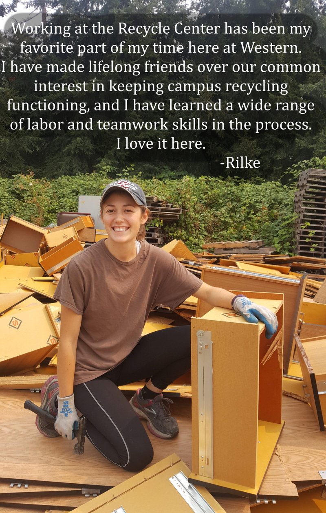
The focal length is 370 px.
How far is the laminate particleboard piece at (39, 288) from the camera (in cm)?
397.3
